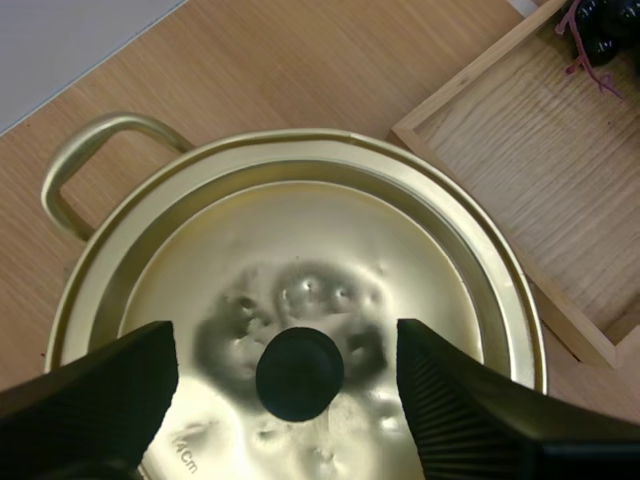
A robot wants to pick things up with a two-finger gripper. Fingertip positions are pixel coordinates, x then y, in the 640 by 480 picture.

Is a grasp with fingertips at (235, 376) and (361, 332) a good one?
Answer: Yes

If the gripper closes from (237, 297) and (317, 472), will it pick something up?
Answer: Yes

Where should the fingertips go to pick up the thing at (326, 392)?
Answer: [[248, 318], [375, 390]]

